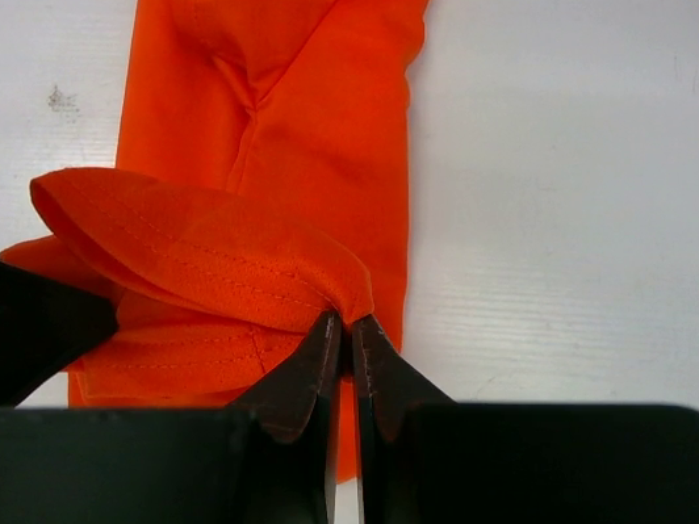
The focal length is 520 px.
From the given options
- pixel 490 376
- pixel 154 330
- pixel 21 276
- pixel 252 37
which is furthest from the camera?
pixel 490 376

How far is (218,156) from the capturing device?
0.264m

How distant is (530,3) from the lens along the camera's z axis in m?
0.284

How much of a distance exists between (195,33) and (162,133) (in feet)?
0.173

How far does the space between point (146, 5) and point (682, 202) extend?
0.302 m

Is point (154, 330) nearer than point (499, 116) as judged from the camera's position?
Yes

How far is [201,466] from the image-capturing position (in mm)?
40

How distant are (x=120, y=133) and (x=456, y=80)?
0.602ft

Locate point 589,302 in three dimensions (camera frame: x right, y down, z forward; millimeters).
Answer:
(124, 21, 267)

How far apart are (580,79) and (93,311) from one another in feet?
0.867

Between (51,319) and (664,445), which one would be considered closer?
(664,445)

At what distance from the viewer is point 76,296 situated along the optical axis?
0.148 meters

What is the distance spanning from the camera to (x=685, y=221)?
0.889ft

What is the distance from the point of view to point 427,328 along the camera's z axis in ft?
0.873

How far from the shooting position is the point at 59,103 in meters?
0.280

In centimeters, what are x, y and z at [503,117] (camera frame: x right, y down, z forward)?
(8.3, -7.8, 27.7)

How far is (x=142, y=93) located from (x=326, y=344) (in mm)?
212

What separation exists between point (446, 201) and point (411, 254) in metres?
0.033

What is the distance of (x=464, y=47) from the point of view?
28.2 centimetres

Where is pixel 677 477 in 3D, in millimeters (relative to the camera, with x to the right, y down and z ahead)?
(19, 13, 30)

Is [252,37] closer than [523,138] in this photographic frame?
Yes

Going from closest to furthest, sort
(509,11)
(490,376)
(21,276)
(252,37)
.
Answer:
(21,276) < (252,37) < (490,376) < (509,11)

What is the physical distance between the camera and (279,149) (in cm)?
24.7
